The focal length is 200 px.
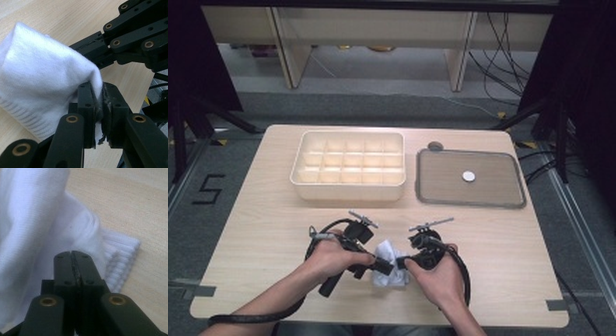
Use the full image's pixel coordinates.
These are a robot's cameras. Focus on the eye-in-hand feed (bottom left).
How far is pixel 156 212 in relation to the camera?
0.131 metres

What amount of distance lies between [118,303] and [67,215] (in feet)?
0.151

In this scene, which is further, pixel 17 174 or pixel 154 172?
pixel 154 172

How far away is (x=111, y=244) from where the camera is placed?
0.130m

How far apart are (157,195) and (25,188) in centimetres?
8.5

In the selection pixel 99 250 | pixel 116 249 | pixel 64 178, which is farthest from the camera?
pixel 116 249

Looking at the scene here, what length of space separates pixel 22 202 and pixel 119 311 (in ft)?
0.183

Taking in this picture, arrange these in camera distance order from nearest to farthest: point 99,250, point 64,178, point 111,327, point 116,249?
point 111,327 → point 64,178 → point 99,250 → point 116,249

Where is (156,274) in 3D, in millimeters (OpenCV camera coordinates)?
(40, 13, 124)

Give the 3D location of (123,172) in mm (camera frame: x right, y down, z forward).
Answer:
(25, -53, 142)

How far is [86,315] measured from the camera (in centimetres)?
7.1

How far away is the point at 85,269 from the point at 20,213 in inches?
1.38

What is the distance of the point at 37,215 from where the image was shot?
0.275 ft

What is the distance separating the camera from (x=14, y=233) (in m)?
0.080

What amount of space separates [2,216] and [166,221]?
94 millimetres

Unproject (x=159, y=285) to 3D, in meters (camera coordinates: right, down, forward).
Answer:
(0.041, 0.019, 0.122)

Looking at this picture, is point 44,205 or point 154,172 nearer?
point 44,205

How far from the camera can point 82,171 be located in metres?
0.150

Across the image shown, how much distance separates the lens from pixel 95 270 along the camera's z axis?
3.10 inches

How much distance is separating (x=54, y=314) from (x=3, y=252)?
0.037 metres

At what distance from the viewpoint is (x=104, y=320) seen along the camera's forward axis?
64mm

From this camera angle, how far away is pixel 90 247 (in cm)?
9.7

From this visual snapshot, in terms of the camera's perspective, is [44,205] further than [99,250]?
No
